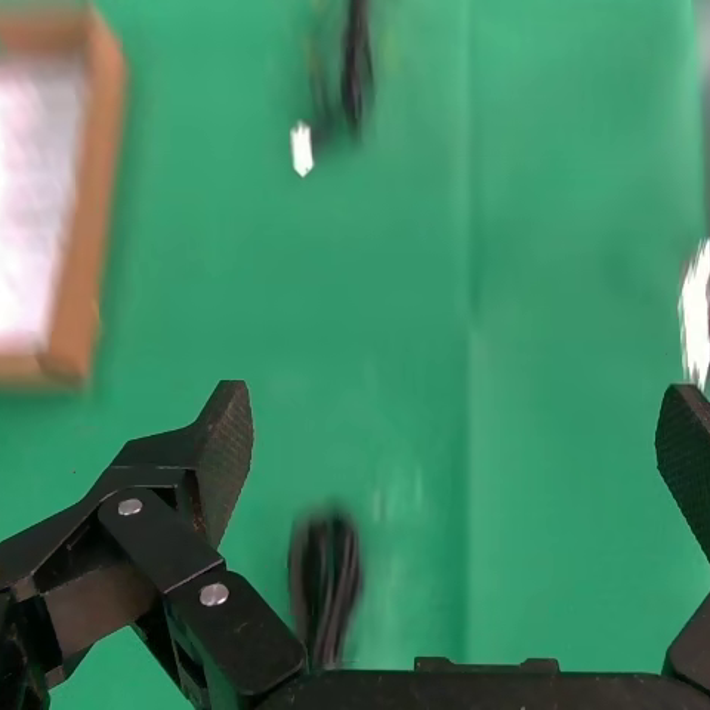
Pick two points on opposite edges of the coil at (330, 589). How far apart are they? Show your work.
Real size ≈ 4.0 cm
Opposite edges: (289, 589), (360, 589)
Size in the image = 360 - 289 = 71 px
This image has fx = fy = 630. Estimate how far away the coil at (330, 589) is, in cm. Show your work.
Depth = focal length * real size / size in the image = 630 * 4.0 / 71 = 35.5 cm
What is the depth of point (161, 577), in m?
0.09
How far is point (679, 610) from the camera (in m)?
0.34
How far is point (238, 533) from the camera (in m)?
0.36
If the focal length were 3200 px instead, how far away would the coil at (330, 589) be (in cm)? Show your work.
Depth = focal length * real size / size in the image = 3200 * 4.0 / 71 = 180.3 cm
